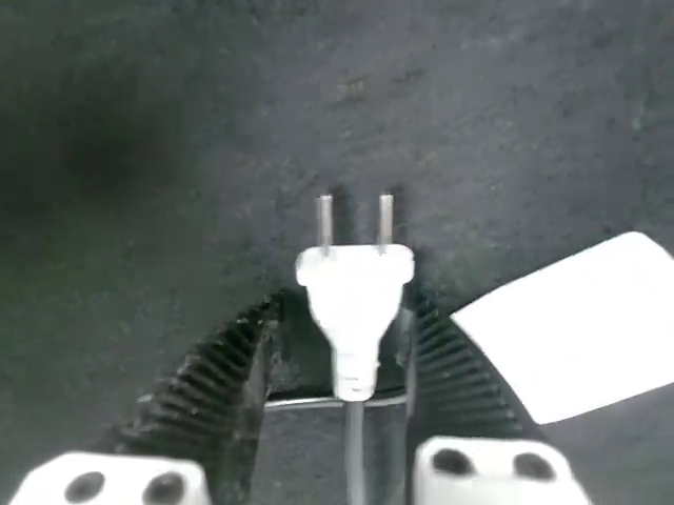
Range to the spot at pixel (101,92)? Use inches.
3.7 inches
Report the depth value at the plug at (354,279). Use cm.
10.8 centimetres
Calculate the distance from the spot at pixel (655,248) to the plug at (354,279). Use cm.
6.6 centimetres
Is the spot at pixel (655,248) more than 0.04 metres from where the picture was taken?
yes
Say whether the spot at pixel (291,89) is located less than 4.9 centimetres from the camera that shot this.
no
